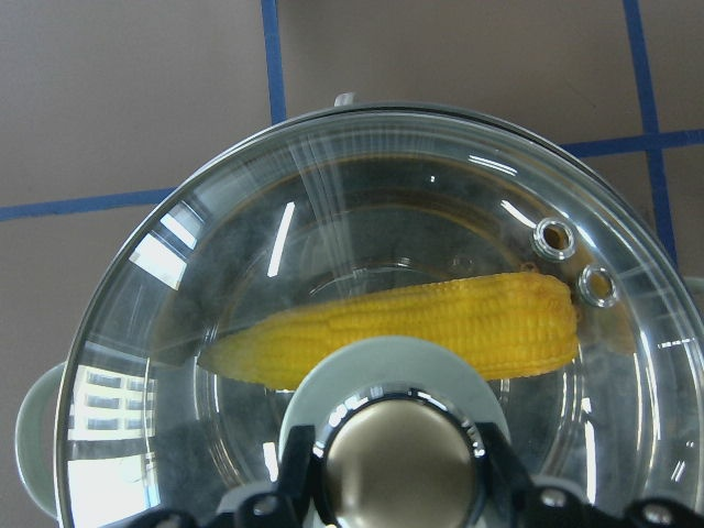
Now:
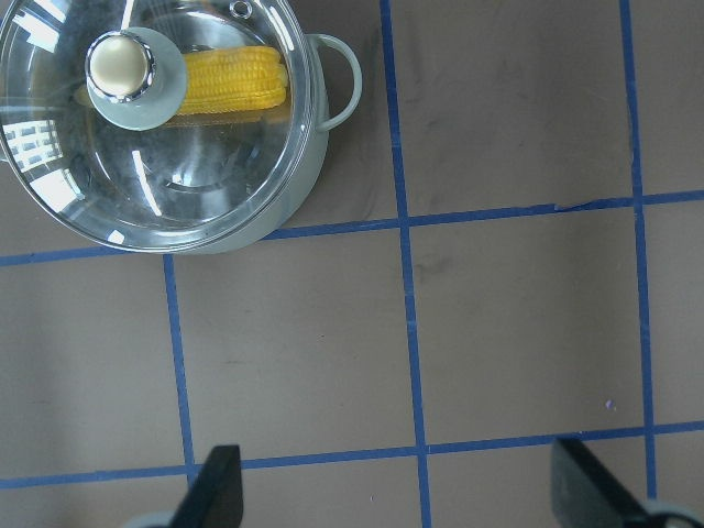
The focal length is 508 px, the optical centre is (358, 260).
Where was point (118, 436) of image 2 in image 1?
out of view
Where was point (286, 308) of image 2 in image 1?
out of view
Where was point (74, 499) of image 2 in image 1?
out of view
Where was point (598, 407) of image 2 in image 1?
out of view
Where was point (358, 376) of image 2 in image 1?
out of view
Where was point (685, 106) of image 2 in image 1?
out of view
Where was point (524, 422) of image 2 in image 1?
out of view
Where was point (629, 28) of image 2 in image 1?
out of view
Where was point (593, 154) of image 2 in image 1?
out of view
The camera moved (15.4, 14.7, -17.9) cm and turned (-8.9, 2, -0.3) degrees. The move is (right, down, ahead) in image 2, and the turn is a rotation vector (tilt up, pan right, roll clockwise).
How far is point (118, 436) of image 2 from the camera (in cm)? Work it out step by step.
In image 1: out of view, so can't triangulate
Estimated depth ≈ 53.0 cm
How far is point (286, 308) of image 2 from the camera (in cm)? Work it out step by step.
In image 1: out of view, so can't triangulate
Estimated depth ≈ 51.7 cm
